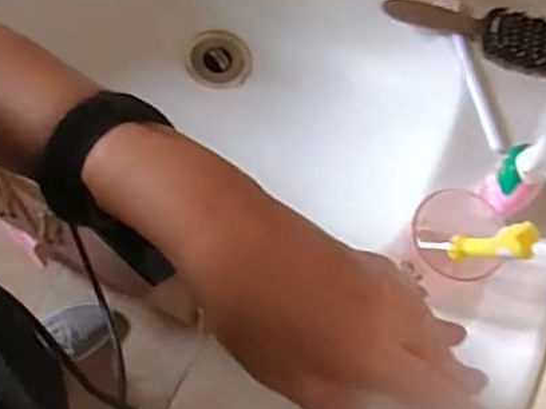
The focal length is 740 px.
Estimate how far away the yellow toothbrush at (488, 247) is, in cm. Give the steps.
Opposite edges: (420, 249), (538, 230)
True size across the line of sight ≈ 9.8 cm
Apparent size = sqrt((538 - 420)^2 + (249 - 230)^2) = 120 px
Distance from the camera = focal length * true size / apparent size = 740 * 9.8 / 120 = 60.4 cm
